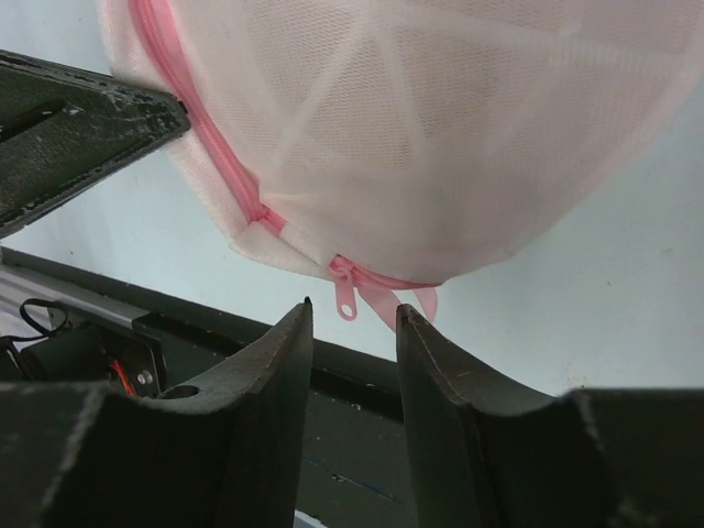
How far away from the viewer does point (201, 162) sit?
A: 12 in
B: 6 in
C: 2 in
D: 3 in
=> B
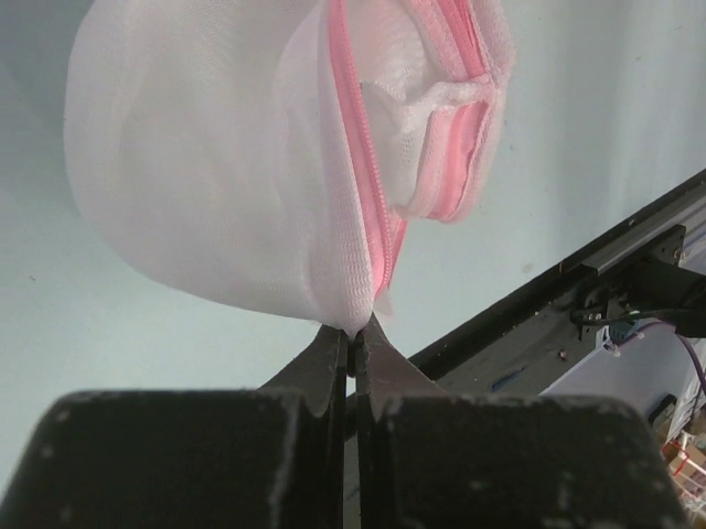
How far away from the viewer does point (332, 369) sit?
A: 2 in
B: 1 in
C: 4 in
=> C
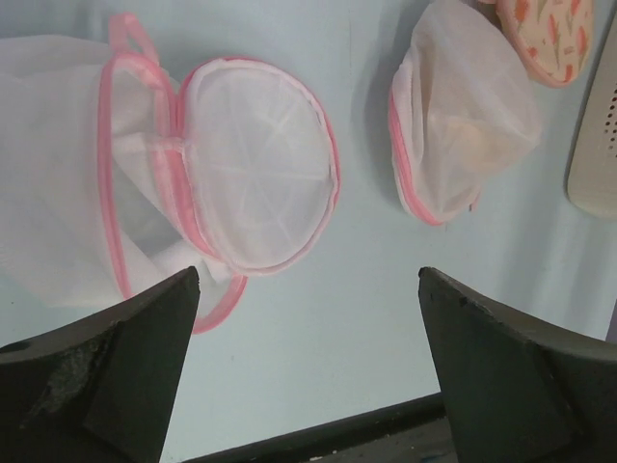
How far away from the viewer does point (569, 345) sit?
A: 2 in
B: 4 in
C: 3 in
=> C
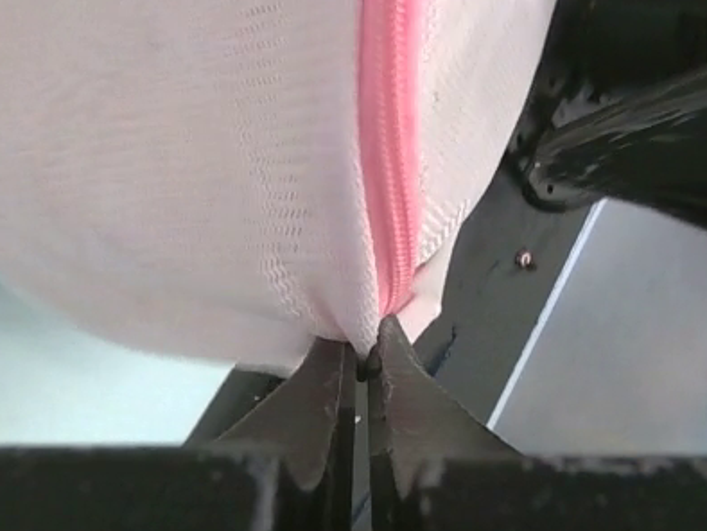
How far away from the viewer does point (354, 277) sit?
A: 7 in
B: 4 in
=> B
